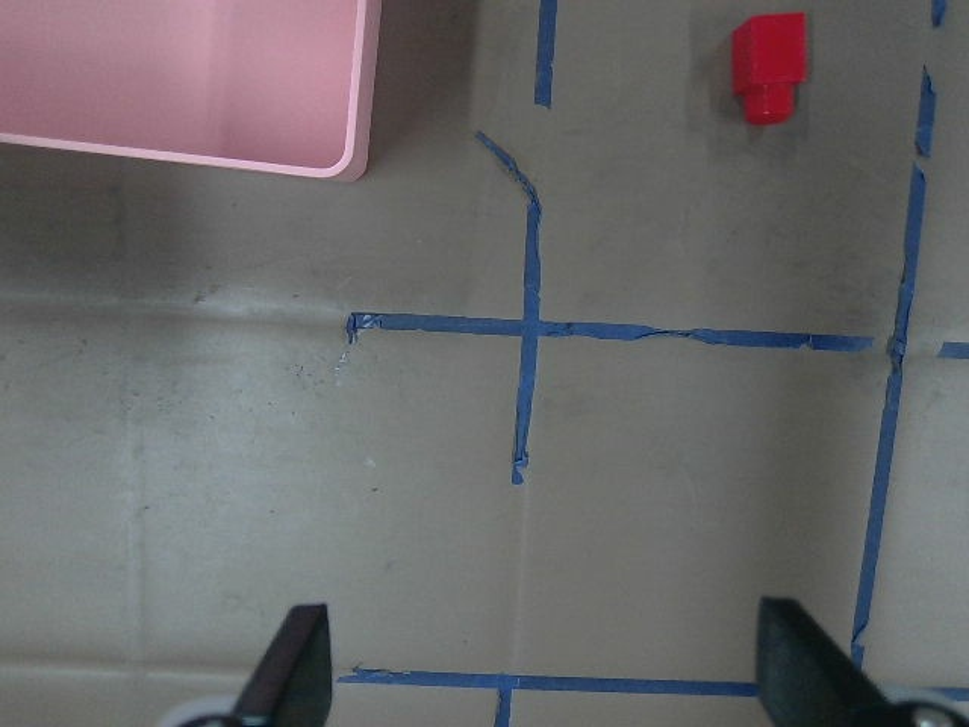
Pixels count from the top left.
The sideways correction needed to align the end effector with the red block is 5.7 inches right.
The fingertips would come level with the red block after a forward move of 10.2 inches.
